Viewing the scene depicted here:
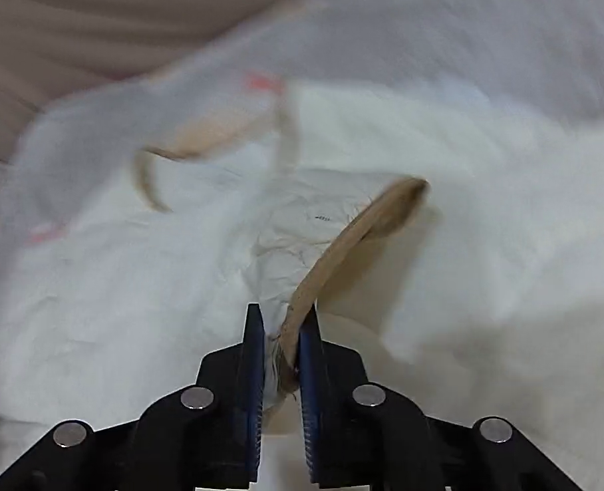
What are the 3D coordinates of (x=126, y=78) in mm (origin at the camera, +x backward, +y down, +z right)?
(-498, -230, -243)

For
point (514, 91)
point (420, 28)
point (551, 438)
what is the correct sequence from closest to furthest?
point (551, 438), point (514, 91), point (420, 28)

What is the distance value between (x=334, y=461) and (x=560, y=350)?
13.6cm

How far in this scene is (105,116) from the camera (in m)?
0.458

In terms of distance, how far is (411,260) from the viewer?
20.8cm

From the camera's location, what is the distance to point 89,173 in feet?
1.372

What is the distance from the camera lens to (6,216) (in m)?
0.478

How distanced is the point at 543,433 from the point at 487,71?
22.2cm

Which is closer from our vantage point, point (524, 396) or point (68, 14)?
point (524, 396)

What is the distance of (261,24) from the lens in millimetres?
401

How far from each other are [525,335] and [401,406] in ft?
0.393

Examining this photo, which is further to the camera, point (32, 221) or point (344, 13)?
point (32, 221)

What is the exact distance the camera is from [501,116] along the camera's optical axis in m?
0.220

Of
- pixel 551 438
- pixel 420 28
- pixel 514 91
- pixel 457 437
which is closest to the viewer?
pixel 457 437

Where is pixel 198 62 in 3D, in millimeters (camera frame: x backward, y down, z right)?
(-435, -213, -120)

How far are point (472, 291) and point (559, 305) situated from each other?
44mm

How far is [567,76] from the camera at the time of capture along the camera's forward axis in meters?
0.204

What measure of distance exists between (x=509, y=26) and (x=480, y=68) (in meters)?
0.052

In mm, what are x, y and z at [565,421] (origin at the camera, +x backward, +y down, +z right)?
(-134, 75, 110)

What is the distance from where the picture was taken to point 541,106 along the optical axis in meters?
0.209

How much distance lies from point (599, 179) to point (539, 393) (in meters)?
0.114

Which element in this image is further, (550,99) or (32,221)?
(32,221)

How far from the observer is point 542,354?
15.5 cm
